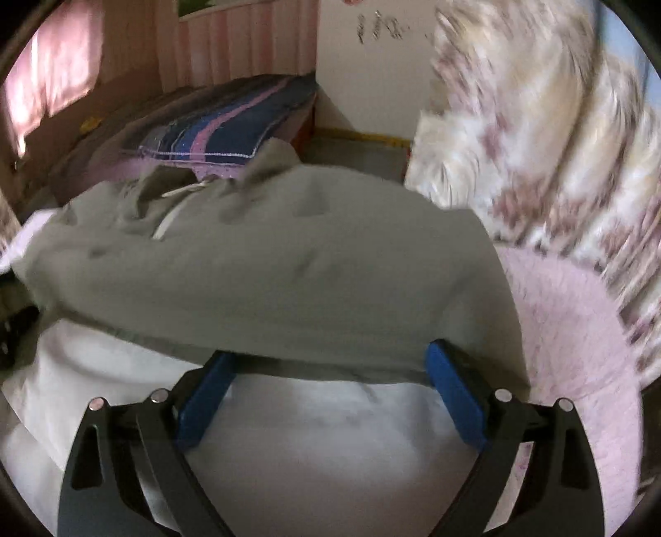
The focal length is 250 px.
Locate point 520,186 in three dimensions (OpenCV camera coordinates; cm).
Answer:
(15.9, -7.1, 16.1)

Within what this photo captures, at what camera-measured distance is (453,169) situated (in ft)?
0.734

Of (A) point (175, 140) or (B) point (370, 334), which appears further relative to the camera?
(A) point (175, 140)

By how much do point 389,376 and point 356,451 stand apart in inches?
1.63

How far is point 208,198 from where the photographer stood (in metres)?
0.172

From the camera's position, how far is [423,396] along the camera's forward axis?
11.2 cm

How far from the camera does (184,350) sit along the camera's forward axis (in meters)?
0.120

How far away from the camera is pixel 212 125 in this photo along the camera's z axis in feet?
3.095

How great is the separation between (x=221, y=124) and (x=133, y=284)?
3.775 feet

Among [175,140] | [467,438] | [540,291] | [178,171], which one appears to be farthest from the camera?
[175,140]

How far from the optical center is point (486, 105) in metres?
0.156

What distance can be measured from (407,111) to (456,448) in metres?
2.369

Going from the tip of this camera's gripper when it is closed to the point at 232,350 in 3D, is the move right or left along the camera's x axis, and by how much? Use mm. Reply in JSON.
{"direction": "left", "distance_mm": 46}

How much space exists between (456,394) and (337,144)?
2.259 m

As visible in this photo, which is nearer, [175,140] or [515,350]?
[515,350]

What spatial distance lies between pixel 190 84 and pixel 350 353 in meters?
3.560

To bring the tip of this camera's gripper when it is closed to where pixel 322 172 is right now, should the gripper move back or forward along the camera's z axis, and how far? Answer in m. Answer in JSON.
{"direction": "forward", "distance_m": 0.041}

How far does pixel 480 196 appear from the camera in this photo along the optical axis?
0.199 meters

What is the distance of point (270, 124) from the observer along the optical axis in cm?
97.8

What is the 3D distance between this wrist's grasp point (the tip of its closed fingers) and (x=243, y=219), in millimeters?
91

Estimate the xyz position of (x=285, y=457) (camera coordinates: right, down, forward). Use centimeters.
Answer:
(-2.1, 8.5, 9.3)

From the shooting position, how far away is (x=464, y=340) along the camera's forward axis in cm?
9.7

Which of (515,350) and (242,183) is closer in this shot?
(515,350)

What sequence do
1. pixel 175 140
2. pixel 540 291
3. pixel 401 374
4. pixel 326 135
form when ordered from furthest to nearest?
1. pixel 326 135
2. pixel 175 140
3. pixel 540 291
4. pixel 401 374

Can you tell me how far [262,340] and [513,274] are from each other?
0.200 meters

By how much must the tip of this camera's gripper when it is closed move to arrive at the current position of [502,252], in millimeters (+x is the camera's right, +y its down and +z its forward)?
(154, -54, 64)

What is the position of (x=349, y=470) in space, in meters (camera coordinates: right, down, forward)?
(0.009, 0.091, 0.090)
